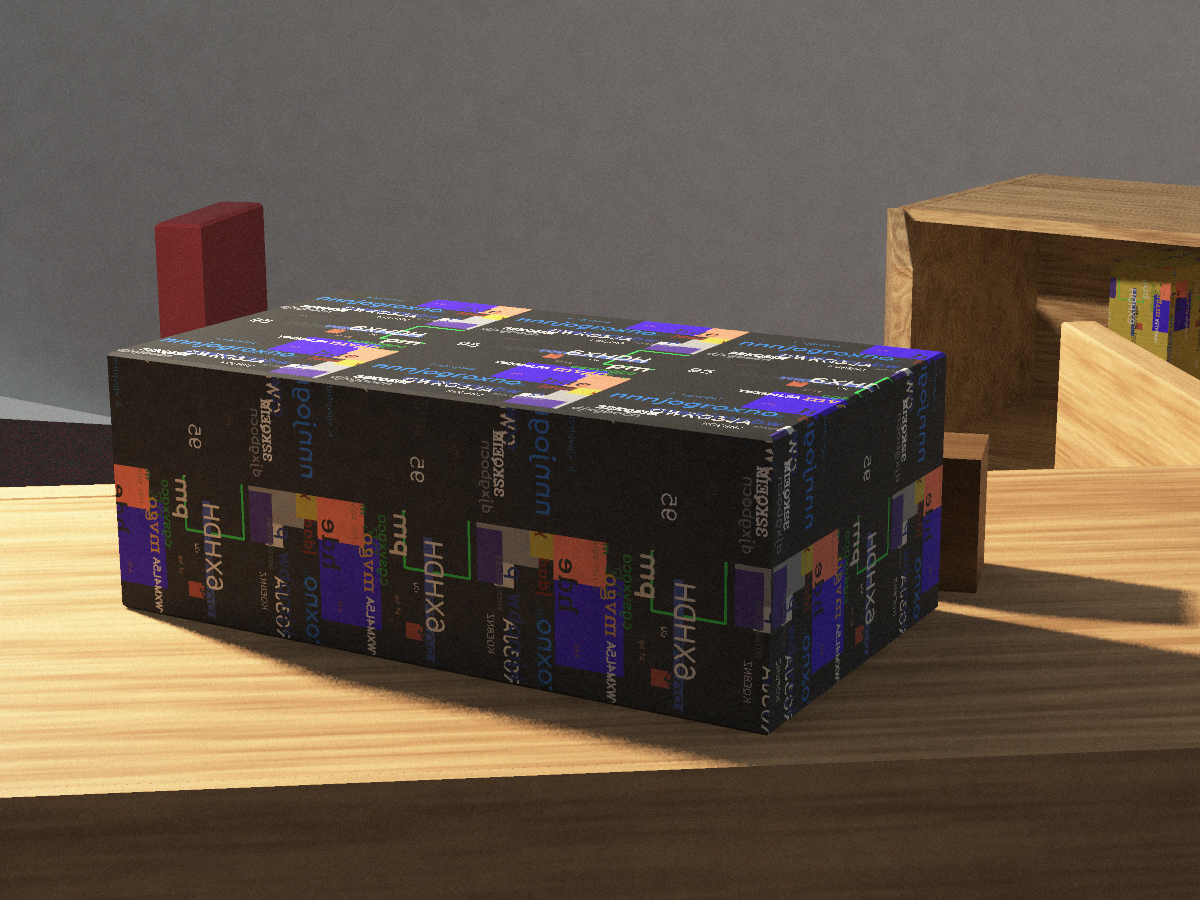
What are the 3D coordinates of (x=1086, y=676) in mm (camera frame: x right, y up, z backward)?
(105, -49, -477)

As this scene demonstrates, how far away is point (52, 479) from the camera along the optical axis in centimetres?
532.2

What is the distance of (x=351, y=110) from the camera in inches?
205.18

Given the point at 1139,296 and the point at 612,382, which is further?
the point at 1139,296

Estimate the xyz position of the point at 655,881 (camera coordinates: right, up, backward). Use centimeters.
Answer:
(1.1, -8.5, -43.4)

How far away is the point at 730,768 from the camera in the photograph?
0.43 meters

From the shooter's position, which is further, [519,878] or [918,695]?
[918,695]

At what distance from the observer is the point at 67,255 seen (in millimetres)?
5907

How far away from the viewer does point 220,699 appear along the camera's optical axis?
46.7 centimetres

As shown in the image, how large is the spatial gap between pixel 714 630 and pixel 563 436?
0.05m

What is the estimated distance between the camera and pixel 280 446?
49.1 centimetres

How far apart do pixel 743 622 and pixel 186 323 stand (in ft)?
6.80

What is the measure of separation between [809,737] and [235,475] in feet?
0.48

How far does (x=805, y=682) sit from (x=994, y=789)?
0.04m

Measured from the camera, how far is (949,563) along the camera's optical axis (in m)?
0.53

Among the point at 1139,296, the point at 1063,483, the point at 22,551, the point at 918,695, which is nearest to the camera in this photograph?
the point at 918,695

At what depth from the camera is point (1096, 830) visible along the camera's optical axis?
44.0cm
